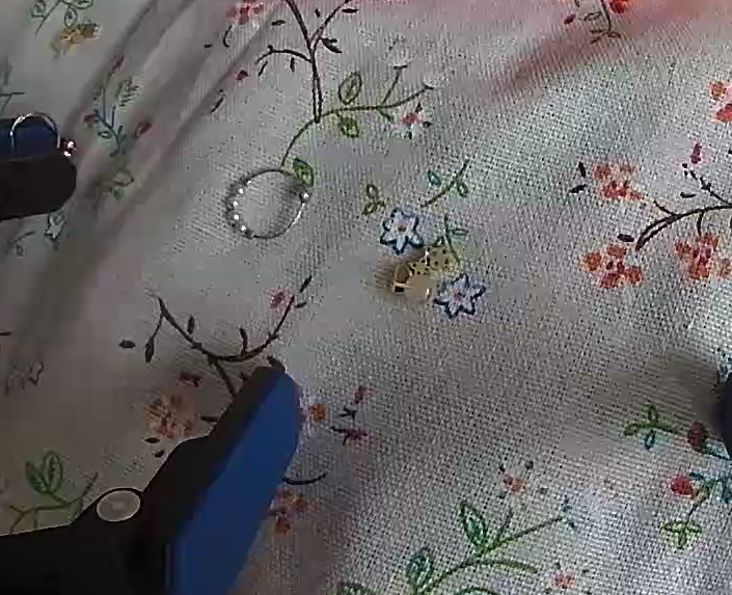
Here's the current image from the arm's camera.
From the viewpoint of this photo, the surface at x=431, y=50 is 5 inches away.
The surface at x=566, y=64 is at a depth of 5 inches.
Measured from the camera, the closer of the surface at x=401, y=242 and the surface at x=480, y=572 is the surface at x=480, y=572.
